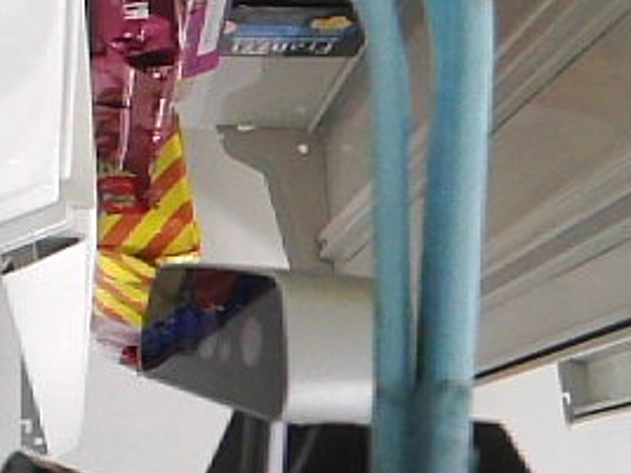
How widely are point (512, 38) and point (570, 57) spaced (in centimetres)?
7.4

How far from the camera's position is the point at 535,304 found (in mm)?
743

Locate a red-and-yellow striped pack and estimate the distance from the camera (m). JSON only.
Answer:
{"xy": [137, 227], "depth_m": 0.620}

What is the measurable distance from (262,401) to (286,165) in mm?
1139

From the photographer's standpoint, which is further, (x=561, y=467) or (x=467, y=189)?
(x=561, y=467)

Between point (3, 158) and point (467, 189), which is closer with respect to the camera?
point (467, 189)

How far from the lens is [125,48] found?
0.511m

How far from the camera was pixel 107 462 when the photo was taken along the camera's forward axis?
134.5 centimetres

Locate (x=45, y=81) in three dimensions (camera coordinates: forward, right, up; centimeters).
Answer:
(27.2, -6.1, 3.6)

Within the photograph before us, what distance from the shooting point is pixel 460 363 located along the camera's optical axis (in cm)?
10.2

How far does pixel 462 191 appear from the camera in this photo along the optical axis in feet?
0.314

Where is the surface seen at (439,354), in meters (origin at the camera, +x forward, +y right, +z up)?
(0.099, 0.011, -0.010)

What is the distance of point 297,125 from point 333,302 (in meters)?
1.158

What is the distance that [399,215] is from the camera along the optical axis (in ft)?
0.417

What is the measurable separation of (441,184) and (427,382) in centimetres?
1.8

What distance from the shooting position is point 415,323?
100 mm

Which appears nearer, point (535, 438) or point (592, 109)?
point (592, 109)

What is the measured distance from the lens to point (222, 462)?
0.274 metres
